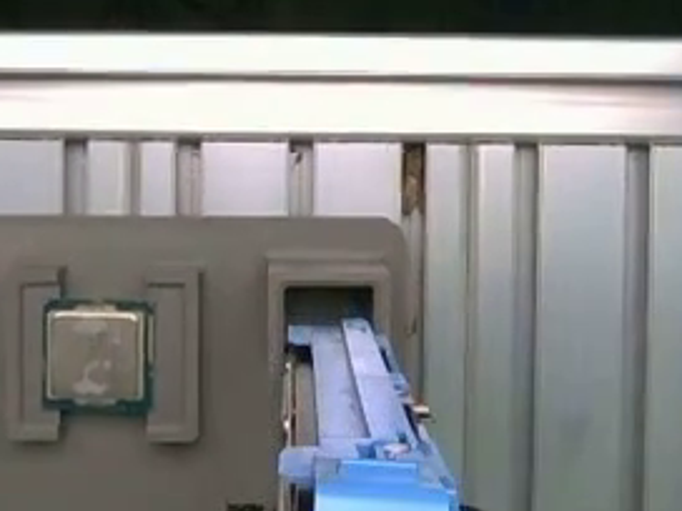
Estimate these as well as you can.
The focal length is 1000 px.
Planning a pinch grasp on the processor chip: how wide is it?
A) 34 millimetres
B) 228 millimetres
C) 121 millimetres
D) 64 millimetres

A

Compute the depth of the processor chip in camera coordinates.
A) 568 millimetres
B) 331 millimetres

B

